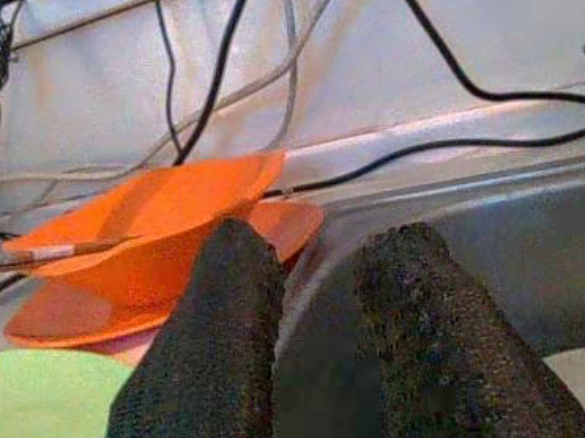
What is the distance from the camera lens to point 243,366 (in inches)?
2.73

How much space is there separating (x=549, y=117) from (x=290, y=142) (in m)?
0.211

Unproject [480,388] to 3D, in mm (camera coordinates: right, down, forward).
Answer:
(20, 18, 67)

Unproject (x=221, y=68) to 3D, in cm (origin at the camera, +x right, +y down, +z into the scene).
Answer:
(-5.3, -11.3, 47.0)

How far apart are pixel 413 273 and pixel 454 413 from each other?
2.3 centimetres

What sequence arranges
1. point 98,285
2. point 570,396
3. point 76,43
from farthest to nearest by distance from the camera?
point 76,43 → point 98,285 → point 570,396

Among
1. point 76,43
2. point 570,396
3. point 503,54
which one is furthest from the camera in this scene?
point 76,43

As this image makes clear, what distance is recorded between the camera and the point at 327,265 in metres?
0.410

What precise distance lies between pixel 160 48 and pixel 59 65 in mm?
111

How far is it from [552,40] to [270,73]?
0.704 feet

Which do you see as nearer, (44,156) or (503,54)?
(503,54)

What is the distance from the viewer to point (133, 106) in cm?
58.3

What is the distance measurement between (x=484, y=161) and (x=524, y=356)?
441 millimetres

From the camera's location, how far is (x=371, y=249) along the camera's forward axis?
98mm

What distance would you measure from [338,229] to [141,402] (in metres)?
0.391

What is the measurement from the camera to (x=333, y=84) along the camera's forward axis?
0.530 m

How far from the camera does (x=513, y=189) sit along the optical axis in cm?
43.4

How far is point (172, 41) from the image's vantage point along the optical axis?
547mm

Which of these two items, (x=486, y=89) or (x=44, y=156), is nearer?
(x=486, y=89)

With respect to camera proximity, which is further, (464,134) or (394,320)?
(464,134)

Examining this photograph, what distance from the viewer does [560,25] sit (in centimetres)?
47.2

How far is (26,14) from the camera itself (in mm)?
568

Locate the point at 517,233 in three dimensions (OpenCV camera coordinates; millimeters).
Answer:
(153, 10, 434)
